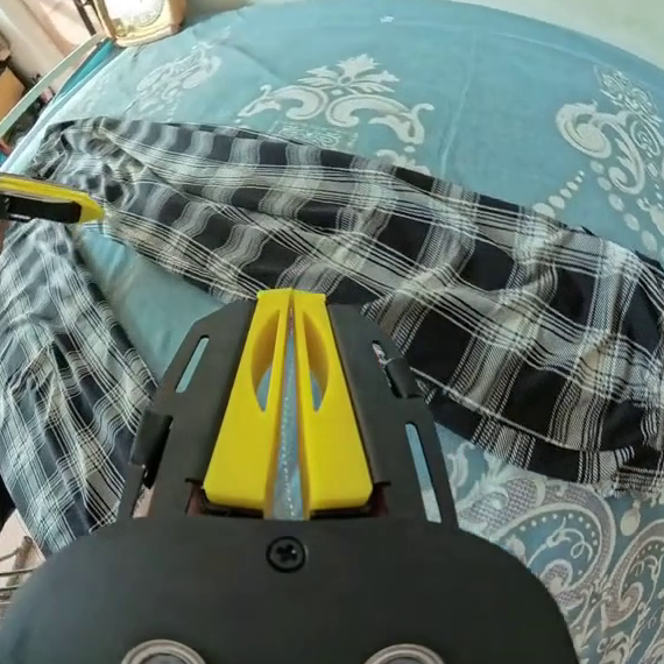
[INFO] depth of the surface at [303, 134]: 31.8 centimetres
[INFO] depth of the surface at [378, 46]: 35.5 centimetres
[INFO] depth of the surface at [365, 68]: 34.1 centimetres
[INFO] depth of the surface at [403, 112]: 30.1 centimetres
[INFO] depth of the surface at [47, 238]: 36.0 centimetres
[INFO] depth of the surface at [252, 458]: 6.6 centimetres
